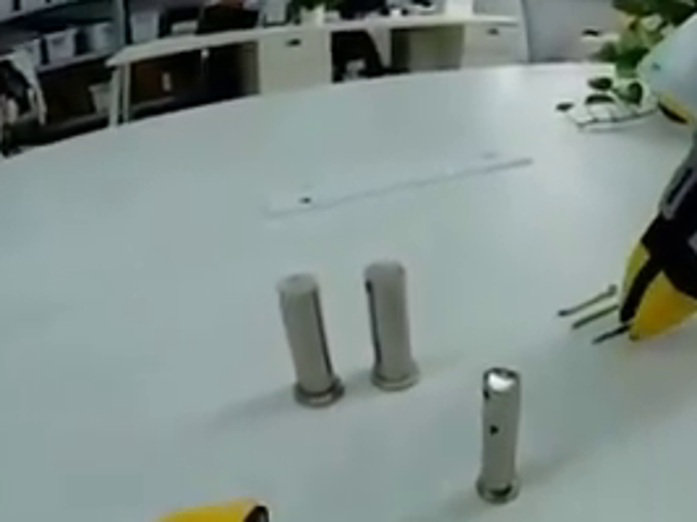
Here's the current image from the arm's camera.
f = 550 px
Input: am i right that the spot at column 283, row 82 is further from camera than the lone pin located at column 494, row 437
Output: Yes.
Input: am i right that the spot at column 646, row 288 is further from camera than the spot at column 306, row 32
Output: No.
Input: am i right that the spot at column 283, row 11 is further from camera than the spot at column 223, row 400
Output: Yes.
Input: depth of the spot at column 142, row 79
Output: Around 4.49 m.
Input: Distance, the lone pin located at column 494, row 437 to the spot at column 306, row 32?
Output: Around 2.96 m.
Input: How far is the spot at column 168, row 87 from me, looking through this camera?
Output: That's 4.51 m.
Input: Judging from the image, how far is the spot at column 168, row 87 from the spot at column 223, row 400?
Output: That's roughly 4.76 m.
